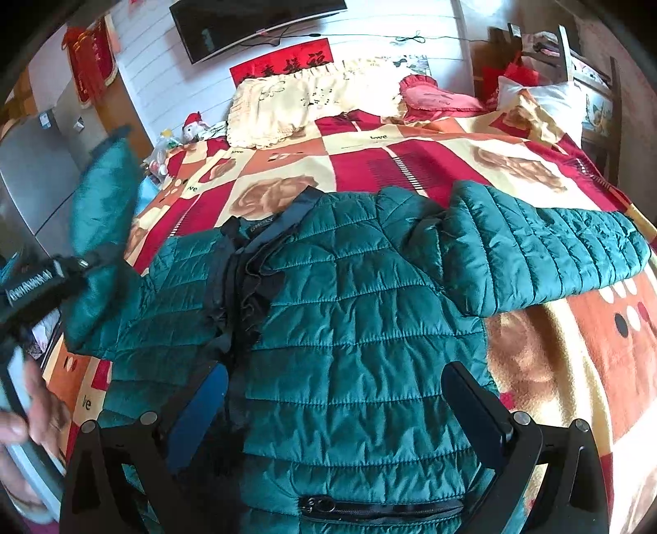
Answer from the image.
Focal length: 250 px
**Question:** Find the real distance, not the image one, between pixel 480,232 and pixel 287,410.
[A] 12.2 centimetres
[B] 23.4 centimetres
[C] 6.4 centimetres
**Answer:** B

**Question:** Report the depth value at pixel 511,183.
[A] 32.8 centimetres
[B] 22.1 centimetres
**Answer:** A

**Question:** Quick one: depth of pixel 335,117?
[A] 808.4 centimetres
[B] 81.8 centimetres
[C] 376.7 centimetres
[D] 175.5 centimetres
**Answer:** B

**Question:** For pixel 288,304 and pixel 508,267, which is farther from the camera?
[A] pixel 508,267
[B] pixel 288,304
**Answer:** B

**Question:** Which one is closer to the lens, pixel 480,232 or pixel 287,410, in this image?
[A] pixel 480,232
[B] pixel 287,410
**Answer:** B

